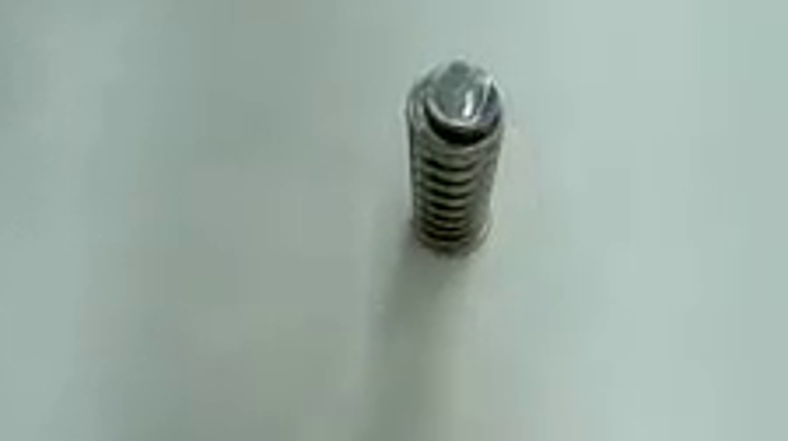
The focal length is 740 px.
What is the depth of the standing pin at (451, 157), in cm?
11.8
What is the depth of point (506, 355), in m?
0.16
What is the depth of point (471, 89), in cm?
11.0
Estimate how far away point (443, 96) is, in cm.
11.1
